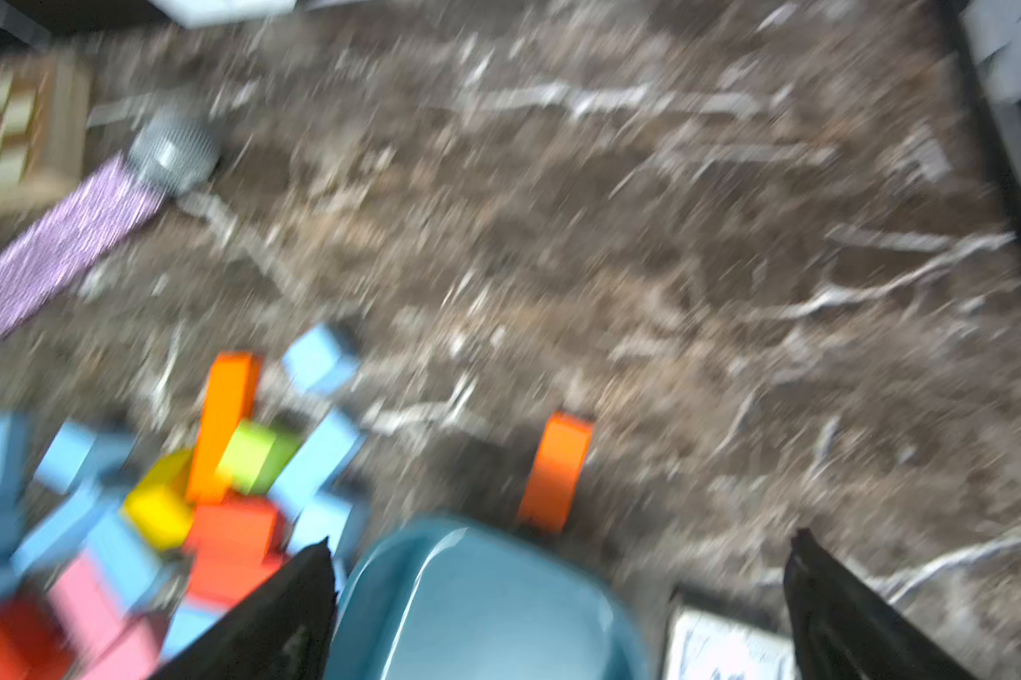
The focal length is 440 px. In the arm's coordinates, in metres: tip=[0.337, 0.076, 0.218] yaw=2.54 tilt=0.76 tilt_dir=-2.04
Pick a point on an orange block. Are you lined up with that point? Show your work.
Orange block: pixel (237, 368)
Where the gripper would land if it went straight down: (593, 491)
Error right in the image ≈ -0.258 m
Error up in the image ≈ 0.075 m
Image right, in the arm's axes = (cos(yaw), sin(yaw)) = (cos(2.54), sin(2.54)) = (-0.824, 0.566)
Image up, in the arm's axes = (-sin(yaw), cos(yaw)) = (-0.566, -0.824)
Move = error right × image right + error up × image up = -0.258 × (-0.824, 0.566) + 0.075 × (-0.566, -0.824) = (0.170, -0.208) m
Target = tip + move = (0.337, 0.076) + (0.170, -0.208) = (0.507, -0.132) m
Distance to move = √(0.170² + (-0.208)²) = 0.269 m
Lined up (within 0.02 m)? 0.269 ≥ 0.02, so no
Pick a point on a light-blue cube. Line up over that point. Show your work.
Light-blue cube: pixel (320, 359)
Where the gripper would land if it went straight down: (593, 491)
Error right in the image ≈ -0.185 m
Error up in the image ≈ 0.078 m
Image right, in the arm's axes = (cos(yaw), sin(yaw)) = (cos(2.54), sin(2.54)) = (-0.824, 0.566)
Image up, in the arm's axes = (-sin(yaw), cos(yaw)) = (-0.566, -0.824)
Move = error right × image right + error up × image up = -0.185 × (-0.824, 0.566) + 0.078 × (-0.566, -0.824) = (0.108, -0.169) m
Target = tip + move = (0.337, 0.076) + (0.108, -0.169) = (0.445, -0.093) m
Distance to move = √(0.108² + (-0.169)²) = 0.201 m
Lined up already (within 0.02 m)? 0.201 ≥ 0.02, so no
